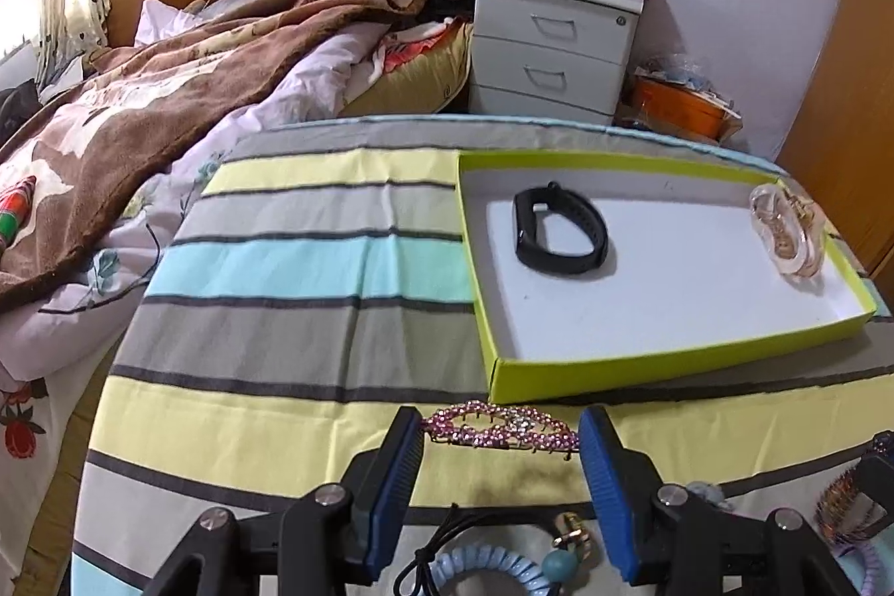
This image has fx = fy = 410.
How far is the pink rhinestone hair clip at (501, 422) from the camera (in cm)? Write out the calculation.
Actual span ≈ 1.4 cm
Endpoints: (499, 449), (504, 405)
Span in the image = √((504 − 499)² + (449 − 405)²) = 44 px
Depth = focal length × actual span / span in the image = 410 × 1.4 / 44 = 13.0 cm
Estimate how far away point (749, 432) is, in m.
0.171
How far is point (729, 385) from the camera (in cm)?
18.7
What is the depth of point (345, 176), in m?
0.263
